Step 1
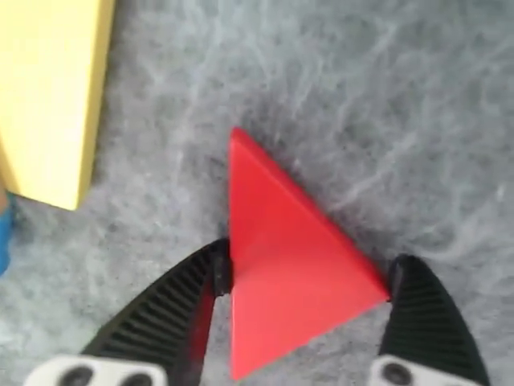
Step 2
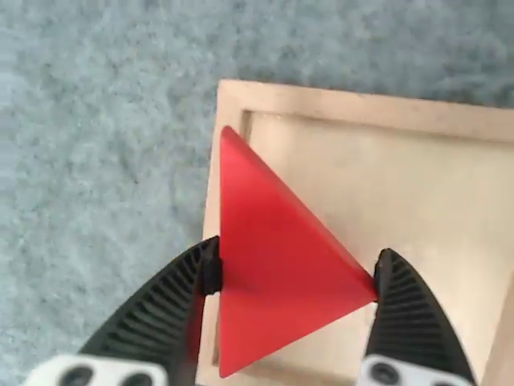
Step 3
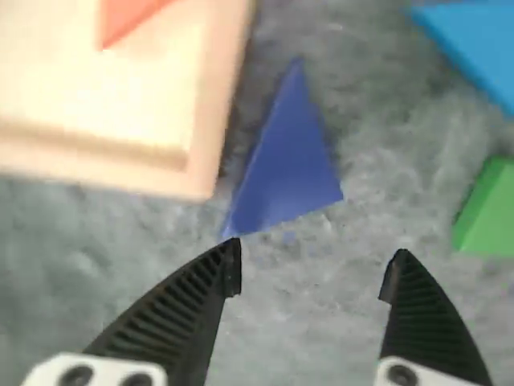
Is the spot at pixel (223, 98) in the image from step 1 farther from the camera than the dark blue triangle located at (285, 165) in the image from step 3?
No
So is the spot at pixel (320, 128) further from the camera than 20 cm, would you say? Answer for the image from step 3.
No
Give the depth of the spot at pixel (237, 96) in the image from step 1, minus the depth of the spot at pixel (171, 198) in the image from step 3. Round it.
-4 cm
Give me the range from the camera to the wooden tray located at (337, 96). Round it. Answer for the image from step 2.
Approx. 12 cm
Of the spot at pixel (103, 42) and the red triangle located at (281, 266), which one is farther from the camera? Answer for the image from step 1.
The red triangle located at (281, 266)
